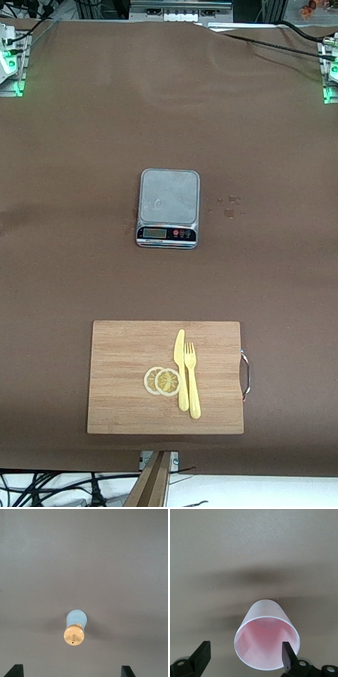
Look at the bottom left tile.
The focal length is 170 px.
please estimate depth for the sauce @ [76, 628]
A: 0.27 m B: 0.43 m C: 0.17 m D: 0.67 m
B
